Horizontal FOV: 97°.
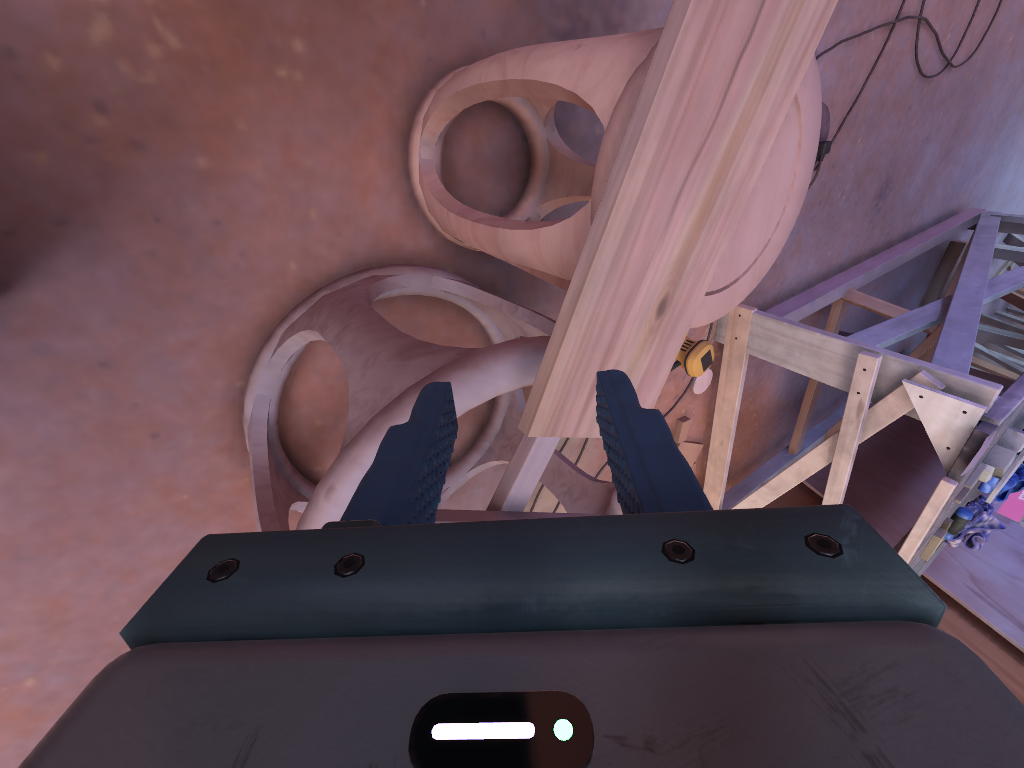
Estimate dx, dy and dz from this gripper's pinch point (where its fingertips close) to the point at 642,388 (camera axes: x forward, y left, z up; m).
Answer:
(0.254, -0.116, 0.002)

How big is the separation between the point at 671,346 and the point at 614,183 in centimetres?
16.6

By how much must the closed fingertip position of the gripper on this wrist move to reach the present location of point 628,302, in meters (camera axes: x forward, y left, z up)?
(0.193, -0.088, 0.071)

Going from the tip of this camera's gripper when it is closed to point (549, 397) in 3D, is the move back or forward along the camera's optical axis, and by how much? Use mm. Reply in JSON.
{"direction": "forward", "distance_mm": 188}

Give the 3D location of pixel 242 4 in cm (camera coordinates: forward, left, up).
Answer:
(50.0, 29.9, 42.2)

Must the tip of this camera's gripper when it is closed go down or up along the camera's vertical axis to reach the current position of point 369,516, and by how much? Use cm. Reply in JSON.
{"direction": "down", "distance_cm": 2.3}

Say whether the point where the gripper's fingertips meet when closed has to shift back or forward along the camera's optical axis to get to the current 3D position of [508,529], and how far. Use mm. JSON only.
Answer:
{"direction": "back", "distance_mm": 89}

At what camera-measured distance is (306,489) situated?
0.754 m

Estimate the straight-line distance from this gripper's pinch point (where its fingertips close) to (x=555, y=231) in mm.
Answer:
296

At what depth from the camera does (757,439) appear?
6.091ft

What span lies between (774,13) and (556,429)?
1.106 ft

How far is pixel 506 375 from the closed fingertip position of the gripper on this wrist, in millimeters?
262

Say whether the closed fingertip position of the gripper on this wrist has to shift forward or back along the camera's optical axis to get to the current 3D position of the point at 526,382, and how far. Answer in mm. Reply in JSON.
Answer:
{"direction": "forward", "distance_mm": 280}

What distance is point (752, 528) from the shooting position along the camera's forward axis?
7.0 cm

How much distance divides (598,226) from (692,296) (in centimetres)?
13.4

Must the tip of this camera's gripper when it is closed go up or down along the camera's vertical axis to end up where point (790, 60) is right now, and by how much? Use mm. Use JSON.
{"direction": "up", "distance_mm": 254}

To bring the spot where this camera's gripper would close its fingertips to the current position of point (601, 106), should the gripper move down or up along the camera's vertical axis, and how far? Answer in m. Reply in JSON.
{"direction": "up", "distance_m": 0.227}

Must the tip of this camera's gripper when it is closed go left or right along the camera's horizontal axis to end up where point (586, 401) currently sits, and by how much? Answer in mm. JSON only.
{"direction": "right", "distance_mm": 58}

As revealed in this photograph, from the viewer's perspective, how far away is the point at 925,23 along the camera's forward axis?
1.270 m

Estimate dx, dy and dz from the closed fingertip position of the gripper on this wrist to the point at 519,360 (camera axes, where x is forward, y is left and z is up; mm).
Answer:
(264, -2, 28)
